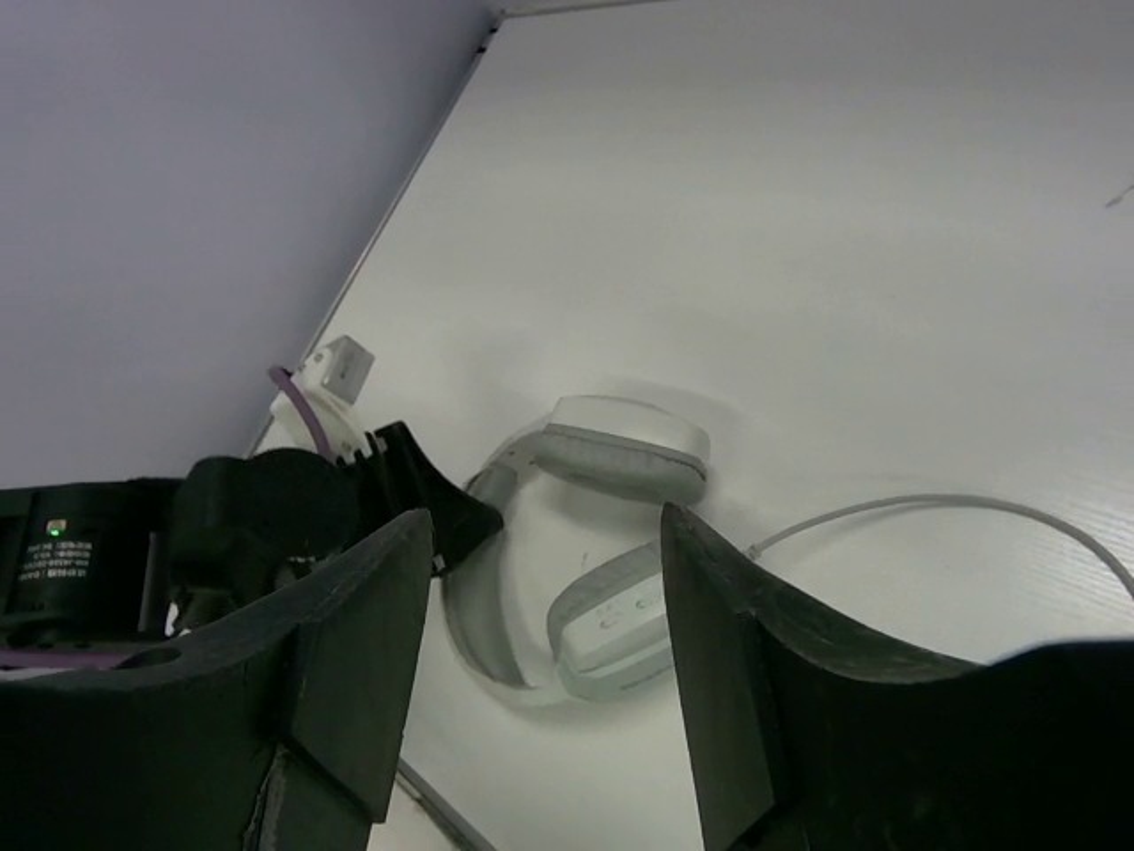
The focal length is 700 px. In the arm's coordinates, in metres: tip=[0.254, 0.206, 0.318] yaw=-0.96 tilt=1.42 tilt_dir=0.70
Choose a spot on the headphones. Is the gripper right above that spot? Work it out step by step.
Headphones: at (621, 447)
Spot straight below the gripper: (847, 705)
Error right in the picture ≈ -0.080 m
Error up in the picture ≈ 0.134 m
Picture right, in the arm's axes = (cos(yaw), sin(yaw)) = (cos(-0.96), sin(-0.96)) = (0.574, -0.819)
Picture up, in the arm's axes = (-sin(yaw), cos(yaw)) = (0.819, 0.574)
Move = error right × picture right + error up × picture up = -0.080 × (0.574, -0.819) + 0.134 × (0.819, 0.574) = (0.064, 0.142) m
Target = tip + move = (0.254, 0.206) + (0.064, 0.142) = (0.318, 0.348) m
Distance to move = √(0.064² + 0.142²) = 0.156 m
Lined up (within 0.02 m)? 0.156 ≥ 0.02, so no
